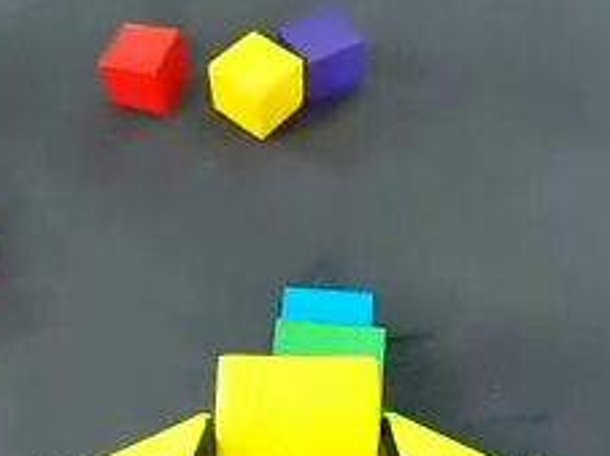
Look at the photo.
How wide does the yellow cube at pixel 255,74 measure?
Approximately 4.0 cm.

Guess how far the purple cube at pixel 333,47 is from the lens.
Approximately 24.9 cm.

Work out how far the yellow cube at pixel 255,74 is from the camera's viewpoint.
Approximately 23.8 cm.

